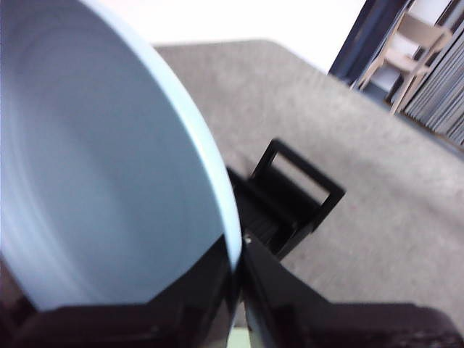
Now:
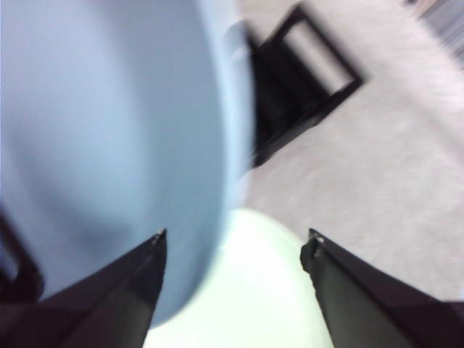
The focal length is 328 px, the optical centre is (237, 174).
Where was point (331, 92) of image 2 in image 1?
[320, 202]
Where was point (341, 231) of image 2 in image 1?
hidden
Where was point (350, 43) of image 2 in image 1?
[335, 150]
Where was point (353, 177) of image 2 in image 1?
[358, 277]
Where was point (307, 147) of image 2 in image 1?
[308, 254]
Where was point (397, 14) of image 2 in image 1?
[375, 116]
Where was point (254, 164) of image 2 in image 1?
hidden
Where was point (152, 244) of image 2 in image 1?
on the gripper
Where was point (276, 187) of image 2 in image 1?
hidden
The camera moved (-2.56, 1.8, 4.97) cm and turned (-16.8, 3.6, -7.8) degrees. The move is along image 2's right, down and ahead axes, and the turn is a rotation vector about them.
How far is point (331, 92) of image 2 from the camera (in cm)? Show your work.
In image 1: (320, 202)
Lens distortion: small
Corrected for the turn = (320, 202) rotated by (16.8, -3.6, 7.8) degrees = (301, 115)
Parallax in x = 301 − 331 = -30 px
Pixels from centre = 301 − 237 = 64 px
Depth = (focal length × move right − pixels from centre × move ahead) / parallax = (328 × (-2.56) − 64 × 4.97) / (-30) = (-839.68 − 318.08) / (-30) = -1157.76 / (-30) = 38.6 cm
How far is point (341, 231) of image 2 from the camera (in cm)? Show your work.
In image 1: hidden, so can't triangulate
Depth by eye ≈ 35.3 cm
